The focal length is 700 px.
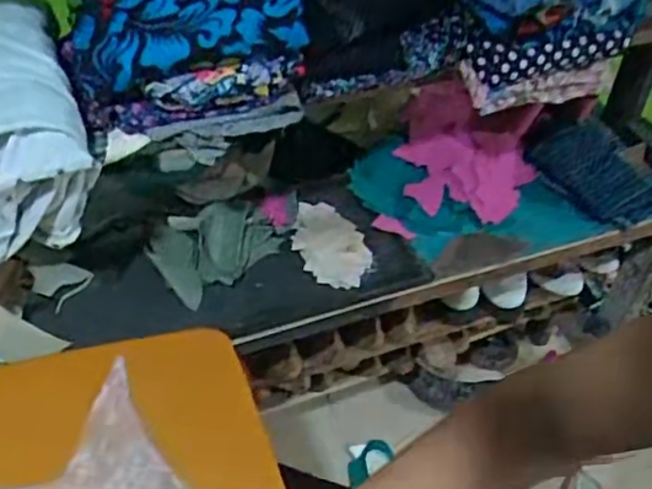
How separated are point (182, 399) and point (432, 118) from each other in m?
0.69

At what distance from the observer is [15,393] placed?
2.342 feet

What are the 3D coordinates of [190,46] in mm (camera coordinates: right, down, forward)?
(-130, -191, 674)

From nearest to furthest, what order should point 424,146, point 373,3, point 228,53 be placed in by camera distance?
point 228,53
point 373,3
point 424,146

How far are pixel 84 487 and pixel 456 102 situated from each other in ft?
2.76

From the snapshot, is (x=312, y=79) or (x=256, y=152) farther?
(x=256, y=152)

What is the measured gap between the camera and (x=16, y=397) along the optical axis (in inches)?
28.00

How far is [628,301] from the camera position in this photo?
1.35m

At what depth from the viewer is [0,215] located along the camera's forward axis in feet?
2.10

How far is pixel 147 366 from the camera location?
2.351 feet

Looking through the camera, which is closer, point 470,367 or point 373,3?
point 373,3

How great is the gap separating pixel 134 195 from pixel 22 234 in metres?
0.37

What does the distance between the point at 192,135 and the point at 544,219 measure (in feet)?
1.92

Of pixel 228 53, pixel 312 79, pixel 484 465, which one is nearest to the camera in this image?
pixel 484 465

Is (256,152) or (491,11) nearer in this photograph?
(491,11)

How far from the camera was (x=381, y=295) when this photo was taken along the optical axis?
3.095ft

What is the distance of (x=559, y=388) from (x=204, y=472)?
40.2 centimetres

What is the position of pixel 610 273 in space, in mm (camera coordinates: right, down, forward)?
(533, 54, 1304)

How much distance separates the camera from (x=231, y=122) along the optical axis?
744 millimetres

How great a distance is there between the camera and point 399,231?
3.360 feet

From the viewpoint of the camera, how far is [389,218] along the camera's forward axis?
104.1 cm

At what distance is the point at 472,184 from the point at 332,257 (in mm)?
267

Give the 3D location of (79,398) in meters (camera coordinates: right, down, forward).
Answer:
(-0.251, 0.157, 0.713)
